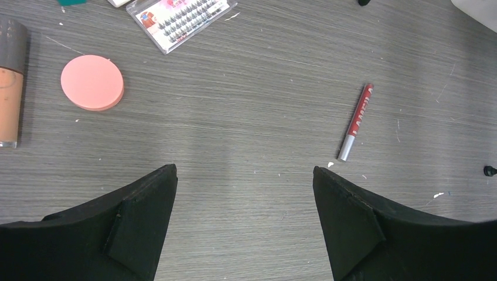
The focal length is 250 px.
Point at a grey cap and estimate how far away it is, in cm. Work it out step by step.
Pixel: (13, 29)
Edge pixels: (13, 20), (13, 70)
Span in the image = 70 - 20 = 50 px
Actual span ≈ 4.6 cm
Depth = focal length * actual span / span in the image = 250 * 4.6 / 50 = 23.0 cm
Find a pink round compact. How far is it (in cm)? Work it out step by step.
Pixel: (92, 82)
Edge pixels: (92, 55), (92, 110)
Span in the image = 110 - 55 = 55 px
Actual span ≈ 5.6 cm
Depth = focal length * actual span / span in the image = 250 * 5.6 / 55 = 25.5 cm
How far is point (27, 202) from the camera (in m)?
0.24
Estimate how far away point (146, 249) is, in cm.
10.6
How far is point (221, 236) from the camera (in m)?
0.30
